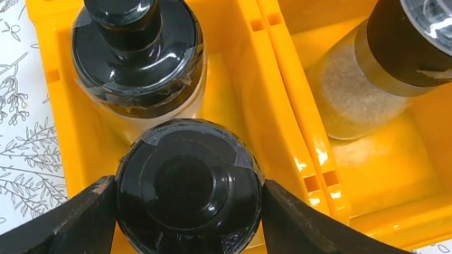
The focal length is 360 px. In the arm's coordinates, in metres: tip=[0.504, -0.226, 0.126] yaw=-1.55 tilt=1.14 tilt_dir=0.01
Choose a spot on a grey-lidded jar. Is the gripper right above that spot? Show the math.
Grey-lidded jar: pixel (422, 39)
Spot straight below the gripper: (188, 187)
Error right in the image ≈ 0.086 m
Error up in the image ≈ 0.051 m
Image right, in the arm's axes = (cos(yaw), sin(yaw)) = (cos(-1.55), sin(-1.55)) = (0.021, -1.000)
Image up, in the arm's axes = (-sin(yaw), cos(yaw)) = (1.000, 0.021)
Move = error right × image right + error up × image up = 0.086 × (0.021, -1.000) + 0.051 × (1.000, 0.021) = (0.053, -0.085) m
Target = tip + move = (0.504, -0.226) + (0.053, -0.085) = (0.557, -0.311) m
Distance to move = √(0.053² + (-0.085)²) = 0.100 m
Lined up (within 0.02 m)? 0.100 ≥ 0.02, so no
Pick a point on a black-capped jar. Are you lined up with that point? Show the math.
Black-capped jar: pixel (139, 57)
Spot straight below the gripper: (188, 187)
Error right in the image ≈ -0.020 m
Error up in the image ≈ 0.044 m
Image right, in the arm's axes = (cos(yaw), sin(yaw)) = (cos(-1.55), sin(-1.55)) = (0.021, -1.000)
Image up, in the arm's axes = (-sin(yaw), cos(yaw)) = (1.000, 0.021)
Move = error right × image right + error up × image up = -0.020 × (0.021, -1.000) + 0.044 × (1.000, 0.021) = (0.044, 0.021) m
Target = tip + move = (0.504, -0.226) + (0.044, 0.021) = (0.548, -0.205) m
Distance to move = √(0.044² + 0.021²) = 0.049 m
Lined up (within 0.02 m)? 0.049 ≥ 0.02, so no
